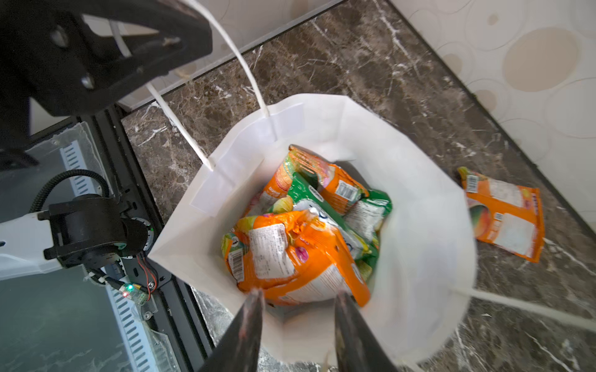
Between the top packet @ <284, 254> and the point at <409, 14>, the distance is 66.5 centimetres.
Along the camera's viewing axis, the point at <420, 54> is 50.6 centimetres out.
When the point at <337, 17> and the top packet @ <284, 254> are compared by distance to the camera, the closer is the top packet @ <284, 254>.
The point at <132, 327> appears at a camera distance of 36.7 centimetres.
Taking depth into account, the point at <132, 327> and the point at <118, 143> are 34.6 centimetres apart.
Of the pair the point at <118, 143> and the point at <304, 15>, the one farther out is the point at <304, 15>.
